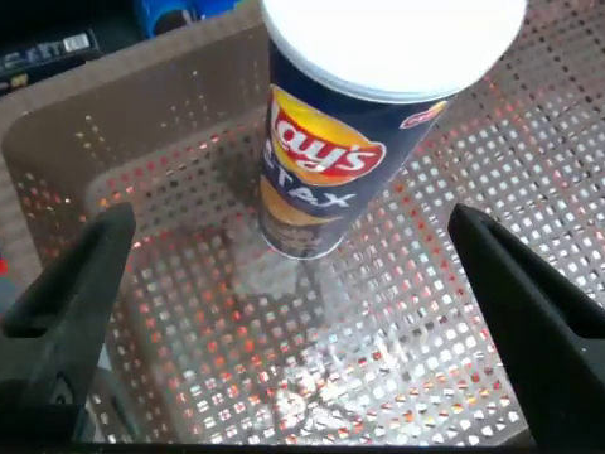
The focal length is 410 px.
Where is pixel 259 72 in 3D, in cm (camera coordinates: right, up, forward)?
(-2.8, 9.8, 26.0)

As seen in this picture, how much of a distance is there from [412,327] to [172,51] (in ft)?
0.779

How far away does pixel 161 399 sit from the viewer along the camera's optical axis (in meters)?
0.262

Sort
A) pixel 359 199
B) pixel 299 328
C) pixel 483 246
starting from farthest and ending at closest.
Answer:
1. pixel 299 328
2. pixel 359 199
3. pixel 483 246

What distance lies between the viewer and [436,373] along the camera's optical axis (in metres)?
0.290

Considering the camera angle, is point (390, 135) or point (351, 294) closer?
point (390, 135)

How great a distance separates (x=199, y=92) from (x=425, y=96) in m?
0.185

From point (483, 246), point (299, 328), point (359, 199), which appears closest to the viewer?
point (483, 246)

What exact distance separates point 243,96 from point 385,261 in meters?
0.152

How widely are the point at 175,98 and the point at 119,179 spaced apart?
0.245 ft

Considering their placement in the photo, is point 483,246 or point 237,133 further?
point 237,133

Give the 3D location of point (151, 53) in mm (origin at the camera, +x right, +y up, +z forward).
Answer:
(-86, 99, 226)

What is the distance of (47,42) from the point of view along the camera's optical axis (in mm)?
516

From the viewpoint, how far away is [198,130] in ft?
0.932

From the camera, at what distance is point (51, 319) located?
0.074m

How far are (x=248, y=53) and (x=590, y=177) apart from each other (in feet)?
0.922

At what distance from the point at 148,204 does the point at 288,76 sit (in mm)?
202

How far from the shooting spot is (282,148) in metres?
0.153

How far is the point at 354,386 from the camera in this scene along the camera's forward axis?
28.1cm

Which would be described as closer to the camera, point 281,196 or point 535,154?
point 281,196

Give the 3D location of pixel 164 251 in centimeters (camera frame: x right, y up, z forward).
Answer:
(-9.8, -1.7, 28.3)

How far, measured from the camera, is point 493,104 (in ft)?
1.126

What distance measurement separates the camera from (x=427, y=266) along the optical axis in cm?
30.6
